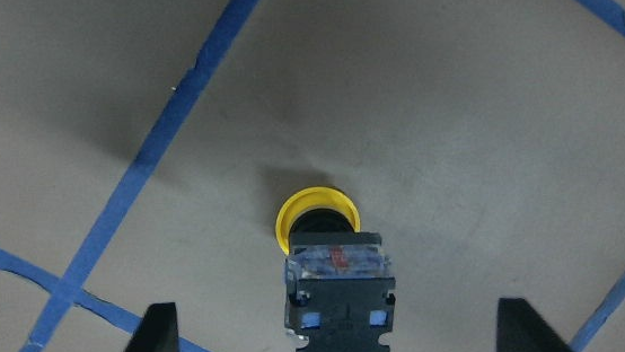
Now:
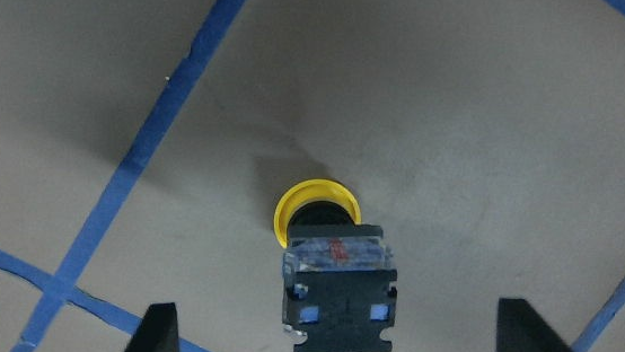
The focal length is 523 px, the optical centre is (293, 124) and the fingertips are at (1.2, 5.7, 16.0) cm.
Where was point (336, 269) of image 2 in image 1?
[337, 277]
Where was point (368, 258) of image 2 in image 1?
[367, 266]
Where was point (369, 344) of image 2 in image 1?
[368, 348]
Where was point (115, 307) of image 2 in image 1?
[121, 309]
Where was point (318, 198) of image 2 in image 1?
[319, 205]
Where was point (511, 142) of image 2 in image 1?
[507, 152]
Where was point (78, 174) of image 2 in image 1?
[86, 178]
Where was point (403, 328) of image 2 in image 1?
[401, 332]
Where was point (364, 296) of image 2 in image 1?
[364, 302]
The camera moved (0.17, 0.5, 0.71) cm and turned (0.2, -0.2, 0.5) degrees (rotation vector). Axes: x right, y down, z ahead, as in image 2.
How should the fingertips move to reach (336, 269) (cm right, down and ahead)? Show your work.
In image 1: (337, 277)
Lens distortion: small, but the parallax is too slight for a reliable depth
Depth by eye: about 16.6 cm
Right of the camera = (x - centre x) * depth / focal length = (336 - 293) * 16.6 / 523 = 1.4 cm
Down from the camera = (y - centre y) * depth / focal length = (269 - 124) * 16.6 / 523 = 4.6 cm
From the fingertips = (right, down, depth) - fingertips = (1.4, 4.6, 16.6) - (1.2, 5.7, 16.0) = (0.2, -1.1, 0.6) cm
Between the fingers? maybe
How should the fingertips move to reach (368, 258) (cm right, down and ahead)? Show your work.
In image 1: (367, 266)
Lens distortion: small
Without the rotation = (367, 266) rotated by (-0.2, 0.2, -0.5) degrees = (370, 267)
Parallax in y = 267 - 258 = 9 px, too small to triangulate
Depth by eye: about 17.3 cm
Right of the camera = (x - centre x) * depth / focal length = (368 - 293) * 17.3 / 523 = 2.5 cm
Down from the camera = (y - centre y) * depth / focal length = (258 - 124) * 17.3 / 523 = 4.4 cm
From the fingertips = (right, down, depth) - fingertips = (2.5, 4.4, 17.3) - (1.2, 5.7, 16.0) = (1.3, -1.3, 1.3) cm
Between the fingers? maybe
